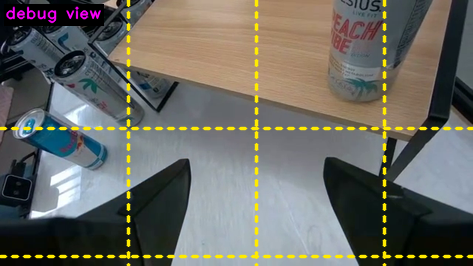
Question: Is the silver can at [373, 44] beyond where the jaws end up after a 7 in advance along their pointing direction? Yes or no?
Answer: No.

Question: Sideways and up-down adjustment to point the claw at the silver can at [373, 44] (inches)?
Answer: Right: 3.3 in; up: 2.2 in.

